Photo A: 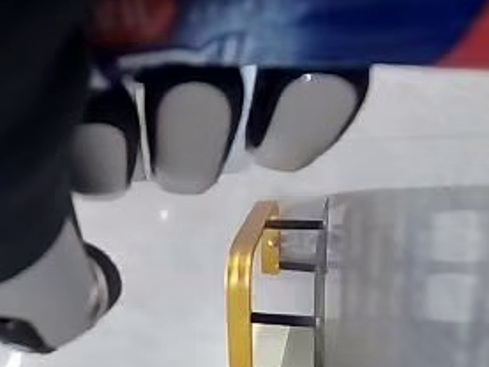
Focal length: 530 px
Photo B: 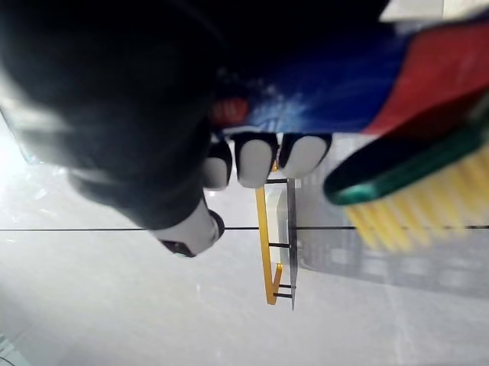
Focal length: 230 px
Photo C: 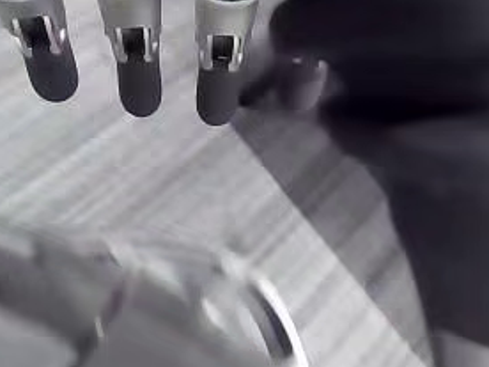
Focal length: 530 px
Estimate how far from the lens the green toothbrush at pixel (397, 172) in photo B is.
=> It's about 8 cm away.
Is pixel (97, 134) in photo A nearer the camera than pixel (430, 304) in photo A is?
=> yes
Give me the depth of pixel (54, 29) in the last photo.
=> Looks like 16 cm.
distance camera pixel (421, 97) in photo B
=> Estimated at 7 cm.
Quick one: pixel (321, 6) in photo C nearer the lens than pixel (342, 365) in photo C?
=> yes
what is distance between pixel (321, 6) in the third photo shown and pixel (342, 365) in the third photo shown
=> Roughly 65 cm in a straight line.
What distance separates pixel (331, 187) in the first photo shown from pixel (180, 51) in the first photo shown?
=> They're about 29 cm apart.
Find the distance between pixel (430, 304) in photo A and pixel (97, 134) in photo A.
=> I'd say 32 cm.
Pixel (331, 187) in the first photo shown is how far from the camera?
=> 37 cm, roughly.
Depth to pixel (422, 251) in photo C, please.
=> The depth is 11 cm.
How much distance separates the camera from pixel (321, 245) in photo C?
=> The camera is 70 cm from pixel (321, 245) in photo C.
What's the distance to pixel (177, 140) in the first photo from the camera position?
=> 12 cm.
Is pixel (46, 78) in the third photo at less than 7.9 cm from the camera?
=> no
